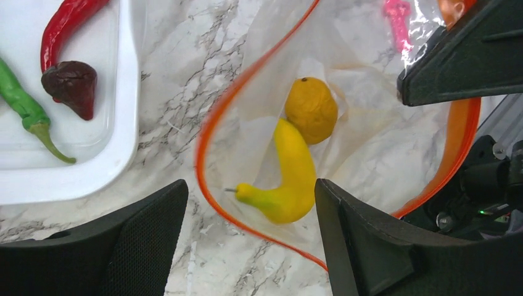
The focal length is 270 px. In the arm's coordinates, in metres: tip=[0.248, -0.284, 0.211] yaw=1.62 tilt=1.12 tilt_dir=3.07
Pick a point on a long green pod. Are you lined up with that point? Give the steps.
Long green pod: pixel (20, 101)
Where the gripper would land if lowered vertically: (236, 191)
Offset right in the image ~ -0.213 m
Offset up in the image ~ 0.101 m
Image right, in the arm's axes = (cos(yaw), sin(yaw)) = (cos(1.62), sin(1.62)) = (-0.049, 0.999)
Image up, in the arm's axes = (-sin(yaw), cos(yaw)) = (-0.999, -0.049)
Move = offset right * image right + offset up * image up = -0.213 * (-0.049, 0.999) + 0.101 * (-0.999, -0.049) = (-0.090, -0.218) m
New position = tip + move = (0.248, -0.284) + (-0.090, -0.218) = (0.158, -0.502) m
Length of the move = sqrt((-0.090)**2 + (-0.218)**2) = 0.236 m
Lined up (within 0.02 m)? 0.236 >= 0.02, so no
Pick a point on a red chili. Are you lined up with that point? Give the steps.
Red chili: pixel (60, 27)
Where the gripper would land if lowered vertically: (236, 191)
Offset right in the image ~ -0.186 m
Offset up in the image ~ 0.189 m
Image right, in the arm's axes = (cos(yaw), sin(yaw)) = (cos(1.62), sin(1.62)) = (-0.049, 0.999)
Image up, in the arm's axes = (-sin(yaw), cos(yaw)) = (-0.999, -0.049)
Move = offset right * image right + offset up * image up = -0.186 * (-0.049, 0.999) + 0.189 * (-0.999, -0.049) = (-0.180, -0.195) m
New position = tip + move = (0.248, -0.284) + (-0.180, -0.195) = (0.068, -0.479) m
Length of the move = sqrt((-0.180)**2 + (-0.195)**2) = 0.265 m
Lined up (within 0.02 m)? 0.265 >= 0.02, so no
